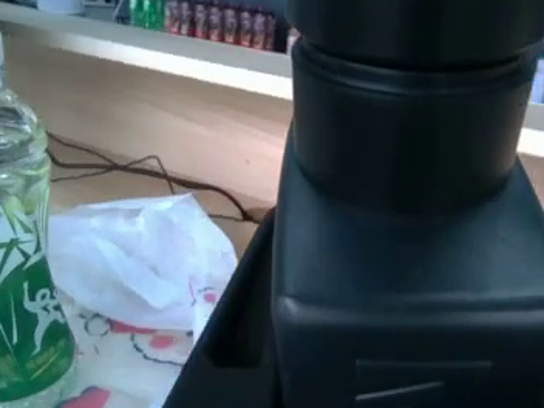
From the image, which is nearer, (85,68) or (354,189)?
(354,189)

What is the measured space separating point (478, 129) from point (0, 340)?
0.961ft

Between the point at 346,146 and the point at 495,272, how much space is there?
25 mm

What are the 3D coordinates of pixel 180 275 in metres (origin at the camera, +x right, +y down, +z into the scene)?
(-0.072, 0.058, 0.411)

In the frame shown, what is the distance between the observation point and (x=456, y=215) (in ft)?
0.221

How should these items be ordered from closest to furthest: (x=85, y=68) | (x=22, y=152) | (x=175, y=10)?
(x=22, y=152) → (x=85, y=68) → (x=175, y=10)

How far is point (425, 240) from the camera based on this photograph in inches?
2.55

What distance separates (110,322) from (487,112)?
383mm

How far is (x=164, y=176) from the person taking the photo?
2.047 ft

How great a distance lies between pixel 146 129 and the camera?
25.97 inches

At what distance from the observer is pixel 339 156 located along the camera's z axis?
0.068 metres

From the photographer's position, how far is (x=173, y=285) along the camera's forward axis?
0.411 metres

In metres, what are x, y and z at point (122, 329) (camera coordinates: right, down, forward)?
(-0.110, 0.095, 0.391)

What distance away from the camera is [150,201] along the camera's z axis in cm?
43.3

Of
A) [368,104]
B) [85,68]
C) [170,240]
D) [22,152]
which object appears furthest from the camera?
[85,68]

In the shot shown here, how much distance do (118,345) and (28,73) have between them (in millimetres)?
524

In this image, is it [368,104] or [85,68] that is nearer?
[368,104]

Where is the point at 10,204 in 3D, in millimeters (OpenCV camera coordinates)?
(-127, 1, 266)

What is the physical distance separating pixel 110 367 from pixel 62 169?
1.175 feet

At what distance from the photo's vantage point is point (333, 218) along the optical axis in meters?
0.069

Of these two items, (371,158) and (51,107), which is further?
(51,107)

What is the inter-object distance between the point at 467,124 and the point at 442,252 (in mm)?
17

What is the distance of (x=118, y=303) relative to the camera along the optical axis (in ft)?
1.335
